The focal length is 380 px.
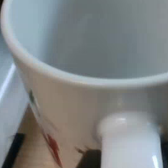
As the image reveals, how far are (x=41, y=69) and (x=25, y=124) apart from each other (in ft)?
0.621

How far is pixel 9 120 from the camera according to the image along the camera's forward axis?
261mm

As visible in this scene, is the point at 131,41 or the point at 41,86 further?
the point at 131,41

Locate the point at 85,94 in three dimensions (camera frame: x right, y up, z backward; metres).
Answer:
(0.000, -0.003, -0.110)

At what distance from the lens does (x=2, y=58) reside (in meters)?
0.270

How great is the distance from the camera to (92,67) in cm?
18.8

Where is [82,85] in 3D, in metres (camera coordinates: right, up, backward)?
(0.000, 0.000, -0.108)

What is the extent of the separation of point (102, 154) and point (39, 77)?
0.101 feet

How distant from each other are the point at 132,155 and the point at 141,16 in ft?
0.302

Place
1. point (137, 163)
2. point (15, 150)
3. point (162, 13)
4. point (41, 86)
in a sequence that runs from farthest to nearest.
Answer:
point (15, 150), point (162, 13), point (41, 86), point (137, 163)

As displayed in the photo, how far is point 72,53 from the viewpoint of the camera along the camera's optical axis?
0.584 feet

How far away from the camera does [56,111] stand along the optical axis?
0.123m

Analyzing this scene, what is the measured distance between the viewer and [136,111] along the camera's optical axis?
4.37 inches

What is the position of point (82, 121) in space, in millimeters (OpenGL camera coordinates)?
(0, -12, -119)

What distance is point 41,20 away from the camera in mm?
158

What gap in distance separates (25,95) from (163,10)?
14.2 cm

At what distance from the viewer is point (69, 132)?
12.7 centimetres

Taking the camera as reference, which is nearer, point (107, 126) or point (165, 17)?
point (107, 126)

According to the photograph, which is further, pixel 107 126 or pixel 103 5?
pixel 103 5

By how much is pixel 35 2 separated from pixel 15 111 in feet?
0.431

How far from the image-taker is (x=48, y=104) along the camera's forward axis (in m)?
0.124

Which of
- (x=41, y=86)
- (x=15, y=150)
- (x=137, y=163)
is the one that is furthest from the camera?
(x=15, y=150)

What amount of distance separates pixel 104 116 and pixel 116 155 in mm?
16
